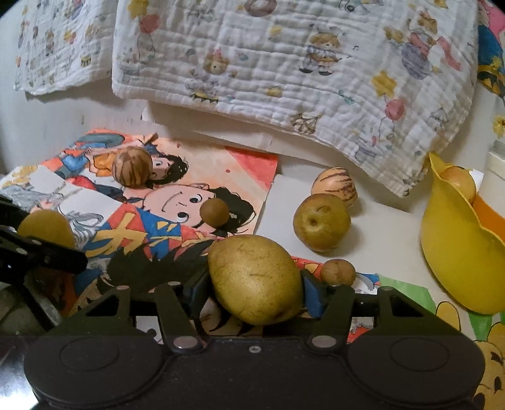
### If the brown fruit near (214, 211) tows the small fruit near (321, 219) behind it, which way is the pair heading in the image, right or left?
Left.

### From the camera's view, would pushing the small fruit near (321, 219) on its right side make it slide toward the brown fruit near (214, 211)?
Yes.

